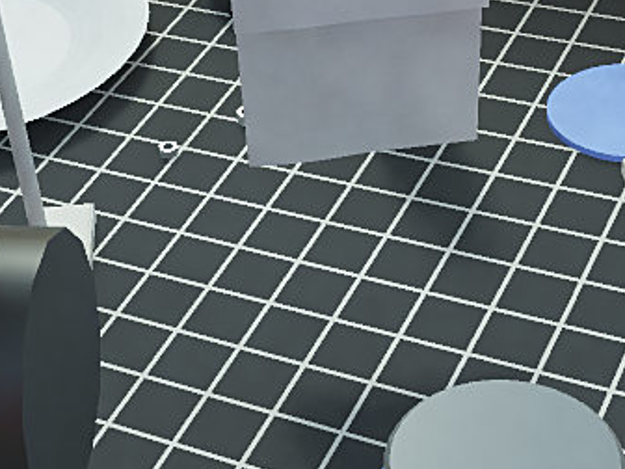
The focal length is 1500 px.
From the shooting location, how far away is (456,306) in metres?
0.738

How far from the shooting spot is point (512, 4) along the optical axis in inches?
37.54

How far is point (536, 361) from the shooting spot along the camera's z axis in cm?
70.4

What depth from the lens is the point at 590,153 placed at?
826 millimetres

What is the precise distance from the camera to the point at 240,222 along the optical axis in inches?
31.46

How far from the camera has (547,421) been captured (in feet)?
1.649
